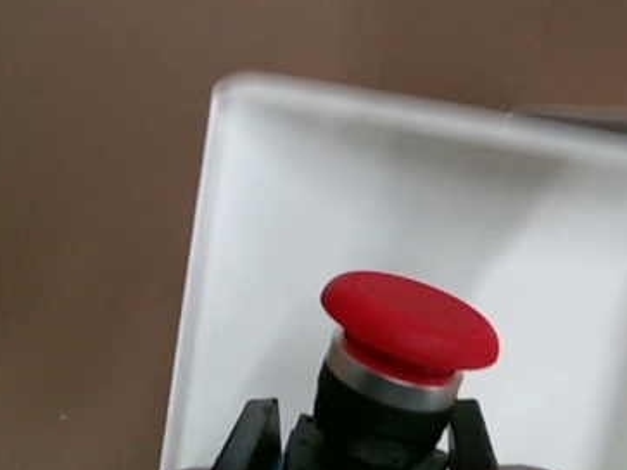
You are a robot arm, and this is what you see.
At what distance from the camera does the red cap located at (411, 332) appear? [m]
Somewhere near 0.127 meters.
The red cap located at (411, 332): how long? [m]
It's 0.036 meters long.
